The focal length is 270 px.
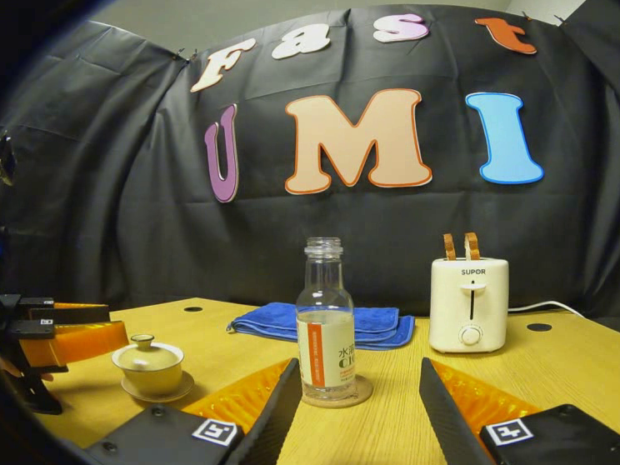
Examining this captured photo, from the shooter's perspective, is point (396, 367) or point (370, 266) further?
point (370, 266)

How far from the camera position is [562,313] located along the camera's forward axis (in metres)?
0.381

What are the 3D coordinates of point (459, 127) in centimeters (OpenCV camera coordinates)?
(34.4, -30.1, 52.8)

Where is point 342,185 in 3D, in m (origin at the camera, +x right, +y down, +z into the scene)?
(0.078, -0.131, 0.645)

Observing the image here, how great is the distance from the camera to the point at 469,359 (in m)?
0.294

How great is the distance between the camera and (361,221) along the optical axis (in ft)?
2.043

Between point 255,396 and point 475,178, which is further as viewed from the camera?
point 475,178

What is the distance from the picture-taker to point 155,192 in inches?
38.40

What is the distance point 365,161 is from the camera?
24.35 inches

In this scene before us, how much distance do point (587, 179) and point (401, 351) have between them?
2.147 ft

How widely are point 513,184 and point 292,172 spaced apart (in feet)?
1.838

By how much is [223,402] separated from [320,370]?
0.165 m

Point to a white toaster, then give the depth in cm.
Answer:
[469, 304], 30.9 cm

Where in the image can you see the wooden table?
(581, 375)

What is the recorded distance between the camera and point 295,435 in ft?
0.577

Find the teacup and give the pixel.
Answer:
[149, 365]

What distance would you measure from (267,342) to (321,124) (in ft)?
1.982

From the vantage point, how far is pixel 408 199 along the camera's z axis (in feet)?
1.893

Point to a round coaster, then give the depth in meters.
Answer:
[358,396], 0.238 meters

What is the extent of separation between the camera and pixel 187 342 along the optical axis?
1.395ft

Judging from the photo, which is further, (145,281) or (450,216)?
(145,281)
